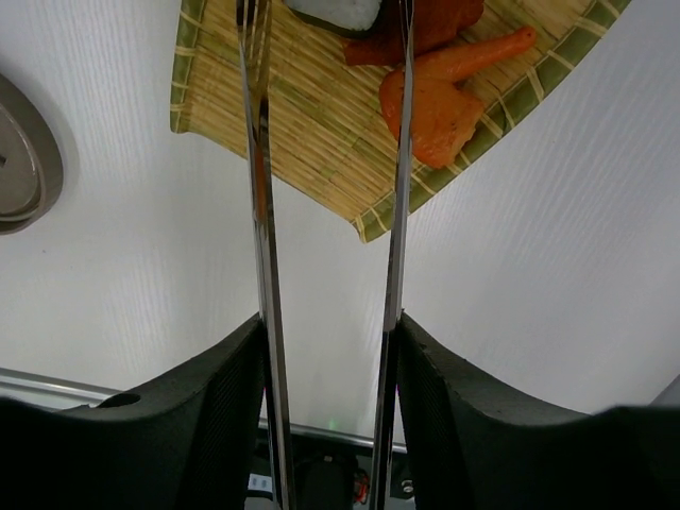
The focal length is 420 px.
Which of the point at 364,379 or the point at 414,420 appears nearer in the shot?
the point at 414,420

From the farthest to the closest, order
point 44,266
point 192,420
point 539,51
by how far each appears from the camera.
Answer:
point 44,266
point 539,51
point 192,420

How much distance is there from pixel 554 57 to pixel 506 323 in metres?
0.19

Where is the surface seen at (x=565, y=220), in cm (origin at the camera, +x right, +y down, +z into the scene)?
(14.0, -2.4, 25.6)

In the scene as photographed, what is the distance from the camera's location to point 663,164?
9.10 inches

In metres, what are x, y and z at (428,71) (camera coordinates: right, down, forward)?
(0.040, -0.084, 0.185)

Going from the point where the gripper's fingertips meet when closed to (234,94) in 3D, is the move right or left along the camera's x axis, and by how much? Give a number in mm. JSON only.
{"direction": "left", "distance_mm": 50}

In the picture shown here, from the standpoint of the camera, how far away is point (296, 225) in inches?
10.86

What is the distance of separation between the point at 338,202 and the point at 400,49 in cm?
8.3

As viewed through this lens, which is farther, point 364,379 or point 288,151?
point 364,379

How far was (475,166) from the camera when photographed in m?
0.24

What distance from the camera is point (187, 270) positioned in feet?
1.00

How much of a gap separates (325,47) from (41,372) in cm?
40.0

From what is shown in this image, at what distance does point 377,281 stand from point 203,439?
0.773 ft

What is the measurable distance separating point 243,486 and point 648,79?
10.03 inches

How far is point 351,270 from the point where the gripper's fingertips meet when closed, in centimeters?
14.5

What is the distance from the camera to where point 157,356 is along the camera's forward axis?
367mm

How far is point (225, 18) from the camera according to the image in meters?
0.19

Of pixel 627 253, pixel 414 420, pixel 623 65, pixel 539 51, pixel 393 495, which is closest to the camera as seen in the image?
pixel 414 420

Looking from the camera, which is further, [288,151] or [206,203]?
[206,203]

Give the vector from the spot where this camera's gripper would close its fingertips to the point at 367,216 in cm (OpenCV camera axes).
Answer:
(1.9, -4.4, 8.6)

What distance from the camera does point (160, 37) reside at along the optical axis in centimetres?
21.7

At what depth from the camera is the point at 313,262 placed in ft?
0.96

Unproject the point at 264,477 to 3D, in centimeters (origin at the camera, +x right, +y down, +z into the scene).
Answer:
(-8.1, 23.6, 44.5)

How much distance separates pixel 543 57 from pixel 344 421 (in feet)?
1.10

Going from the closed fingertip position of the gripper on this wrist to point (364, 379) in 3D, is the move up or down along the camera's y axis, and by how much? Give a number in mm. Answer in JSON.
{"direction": "down", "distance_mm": 85}

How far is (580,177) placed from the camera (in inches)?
9.44
